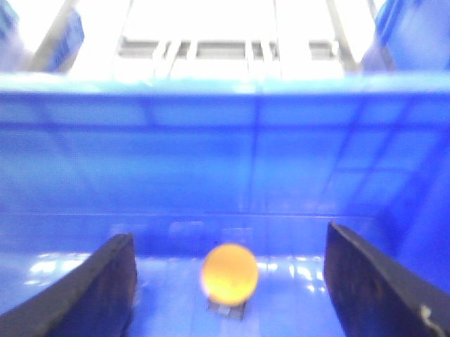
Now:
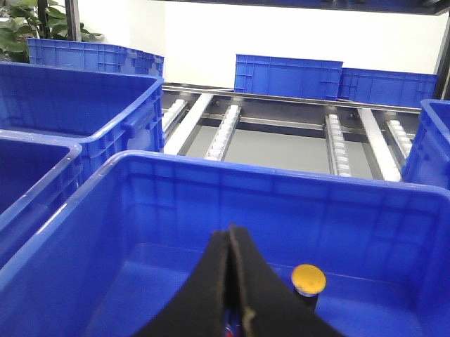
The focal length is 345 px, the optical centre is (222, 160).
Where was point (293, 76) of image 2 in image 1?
out of view
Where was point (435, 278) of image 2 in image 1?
[437, 230]
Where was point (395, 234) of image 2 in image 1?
[374, 161]
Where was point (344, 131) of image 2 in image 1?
out of view
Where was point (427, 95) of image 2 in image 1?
out of view
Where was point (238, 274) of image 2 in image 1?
on the gripper
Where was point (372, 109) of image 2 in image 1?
out of view
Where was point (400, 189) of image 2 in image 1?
[390, 93]
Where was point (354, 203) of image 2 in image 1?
[304, 125]
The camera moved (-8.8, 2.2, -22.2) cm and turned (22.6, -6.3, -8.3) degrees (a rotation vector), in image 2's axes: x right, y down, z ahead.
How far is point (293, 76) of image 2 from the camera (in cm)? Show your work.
Match in image 1: out of view, so can't triangulate
Estimated depth ≈ 143.9 cm
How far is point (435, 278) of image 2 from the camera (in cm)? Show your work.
Match in image 1: (437, 230)
Lens distortion: small
Without the rotation = (437, 230) rotated by (-22.6, 6.3, 8.3) degrees = (522, 456)
Parallax in y = 456 − 278 = 178 px
Pixels from centre = 456 − 160 = 296 px
Depth = (focal length × move down − pixels from centre × move ahead) / parallax = (345 × 2.2 − 296 × (-22.2)) / 178 = (759 − (-6571.2)) / 178 = 7330.2 / 178 = 41.2 cm
